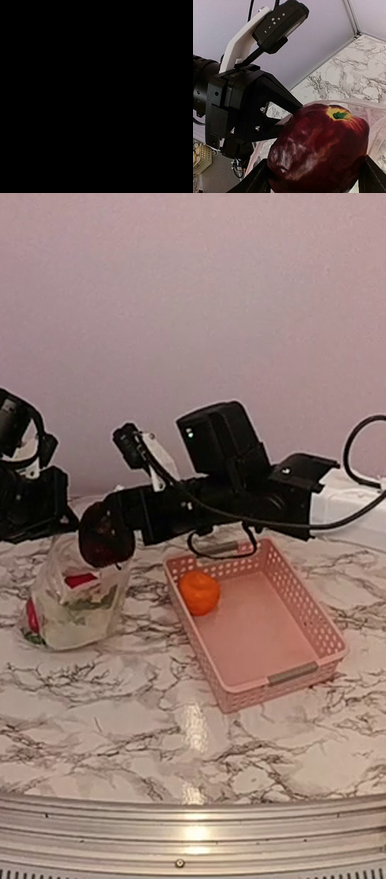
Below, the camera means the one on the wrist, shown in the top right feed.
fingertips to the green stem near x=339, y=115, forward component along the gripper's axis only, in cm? Close to 0.9 cm.
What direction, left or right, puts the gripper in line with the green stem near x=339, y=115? I'm going with right.
